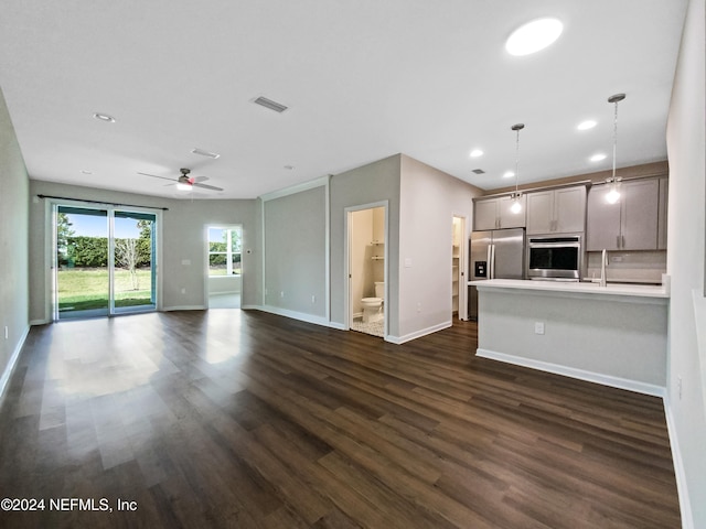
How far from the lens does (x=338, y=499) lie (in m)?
1.52

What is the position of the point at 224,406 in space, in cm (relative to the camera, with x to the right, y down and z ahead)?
(-109, 121, 247)

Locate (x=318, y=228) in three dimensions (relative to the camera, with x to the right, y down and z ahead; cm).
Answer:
(-67, -69, 562)

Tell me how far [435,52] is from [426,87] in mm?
434

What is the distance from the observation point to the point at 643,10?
1.75 m

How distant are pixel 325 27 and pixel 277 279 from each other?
17.9 feet

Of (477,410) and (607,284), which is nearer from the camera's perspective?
(477,410)

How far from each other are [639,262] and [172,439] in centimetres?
673

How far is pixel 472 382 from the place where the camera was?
2.95m

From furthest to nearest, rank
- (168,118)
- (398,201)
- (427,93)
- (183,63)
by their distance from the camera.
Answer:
(398,201)
(168,118)
(427,93)
(183,63)

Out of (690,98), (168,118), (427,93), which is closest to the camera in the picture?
(690,98)

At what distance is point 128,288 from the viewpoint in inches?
267

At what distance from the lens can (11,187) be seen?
3.37m

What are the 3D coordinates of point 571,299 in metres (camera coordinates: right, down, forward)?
(2.33, 0.37, 3.09)

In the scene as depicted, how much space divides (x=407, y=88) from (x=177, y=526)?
130 inches

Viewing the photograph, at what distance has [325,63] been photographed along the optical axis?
2230 millimetres

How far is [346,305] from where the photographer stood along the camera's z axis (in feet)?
16.7

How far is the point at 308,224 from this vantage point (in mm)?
5852

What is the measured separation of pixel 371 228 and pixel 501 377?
4.13m

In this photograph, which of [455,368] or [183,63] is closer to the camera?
[183,63]

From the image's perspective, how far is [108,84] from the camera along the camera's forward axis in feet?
8.14

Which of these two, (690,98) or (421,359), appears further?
(421,359)

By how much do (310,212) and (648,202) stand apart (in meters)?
5.56
